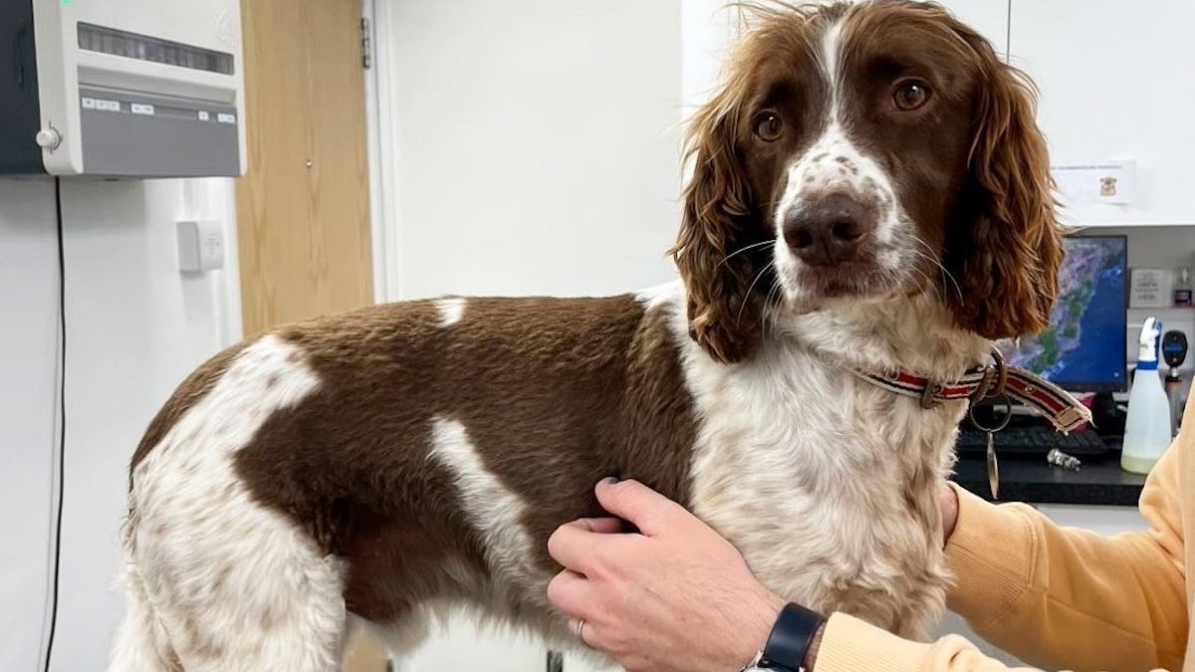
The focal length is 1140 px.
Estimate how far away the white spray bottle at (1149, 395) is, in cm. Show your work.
Opposite edges: (1159, 320), (1139, 474)
Real size ≈ 35.2 cm
Size in pixels = √((1159 − 1139)² + (474 − 320)²) = 155 px
Depth = focal length × real size ÷ size in pixels = 1140 × 35.2 ÷ 155 = 258.9 cm
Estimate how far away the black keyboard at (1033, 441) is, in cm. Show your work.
Opposite edges: (957, 440), (1106, 442)
Real size ≈ 35.8 cm
Size in pixels = √((1106 − 957)² + (442 − 440)²) = 149 px
Depth = focal length × real size ÷ size in pixels = 1140 × 35.8 ÷ 149 = 273.9 cm
